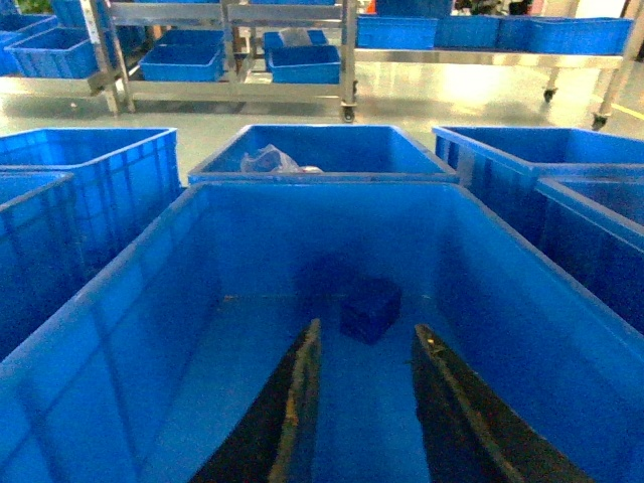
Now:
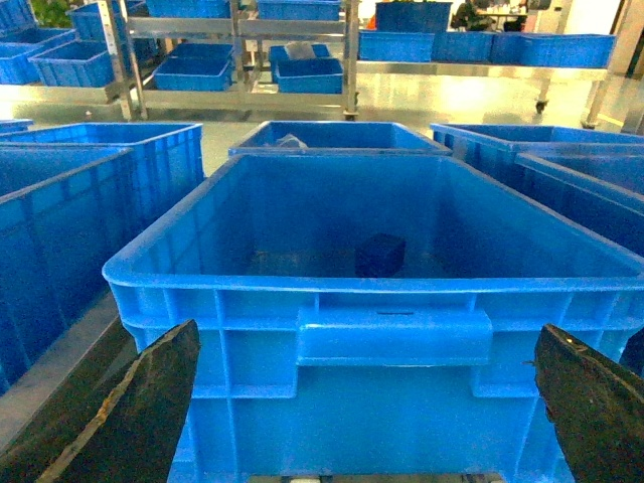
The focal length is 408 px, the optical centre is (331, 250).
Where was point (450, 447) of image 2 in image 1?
out of view
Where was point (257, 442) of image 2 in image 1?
out of view
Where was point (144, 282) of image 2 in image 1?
out of view
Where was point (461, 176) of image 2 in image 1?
[470, 215]
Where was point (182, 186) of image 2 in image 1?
[151, 204]
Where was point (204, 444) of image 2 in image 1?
out of view
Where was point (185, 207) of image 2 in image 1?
[82, 307]
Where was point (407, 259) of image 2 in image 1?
[404, 303]
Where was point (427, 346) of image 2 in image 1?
out of view
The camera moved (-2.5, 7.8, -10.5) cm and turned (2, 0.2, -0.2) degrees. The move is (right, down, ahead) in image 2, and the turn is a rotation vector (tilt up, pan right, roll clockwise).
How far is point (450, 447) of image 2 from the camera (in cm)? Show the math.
In image 1: out of view, so can't triangulate
Depth by eye ~ 27.2 cm
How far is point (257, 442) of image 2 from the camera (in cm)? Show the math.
In image 1: out of view, so can't triangulate
Depth by eye ~ 26.9 cm
